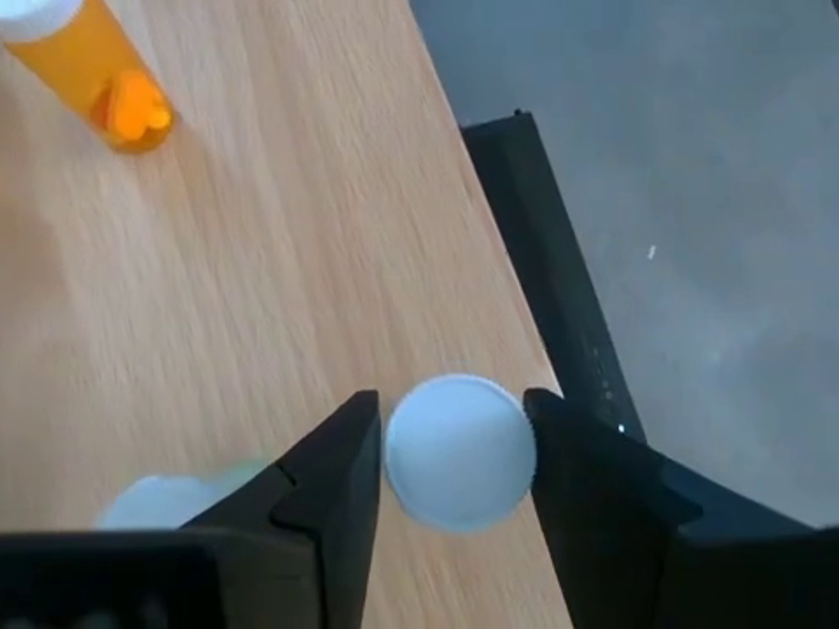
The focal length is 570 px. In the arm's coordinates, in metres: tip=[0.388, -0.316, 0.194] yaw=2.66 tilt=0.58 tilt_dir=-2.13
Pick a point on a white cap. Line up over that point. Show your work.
White cap: pixel (458, 448)
Where the gripper would land: (460, 410)
Gap right in the image ≈ -0.002 m
Gap up in the image ≈ -0.007 m
Image right, in the arm's axes = (cos(yaw), sin(yaw)) = (cos(2.66), sin(2.66)) = (-0.886, 0.463)
Image up, in the arm's axes = (-sin(yaw), cos(yaw)) = (-0.463, -0.886)
Move = gap right × image right + gap up × image up = -0.002 × (-0.886, 0.463) + (-0.007) × (-0.463, -0.886) = (0.005, 0.005) m
New position = tip + move = (0.388, -0.316) + (0.005, 0.005) = (0.393, -0.311) m
Length of the move = √(0.005² + 0.005²) = 0.007 m
Lined up before moving (within 0.02 m)? 0.007 < 0.02, so yes
